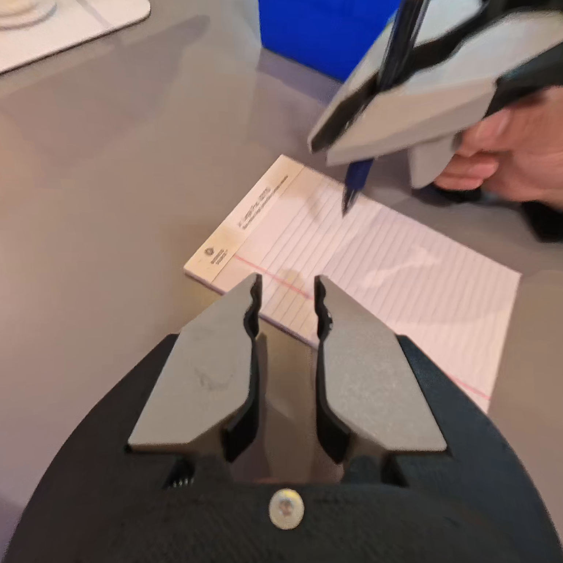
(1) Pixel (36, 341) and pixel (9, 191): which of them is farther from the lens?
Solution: pixel (9, 191)
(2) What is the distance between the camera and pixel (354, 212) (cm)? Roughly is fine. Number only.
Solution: 23
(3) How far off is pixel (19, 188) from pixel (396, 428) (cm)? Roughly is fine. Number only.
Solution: 28
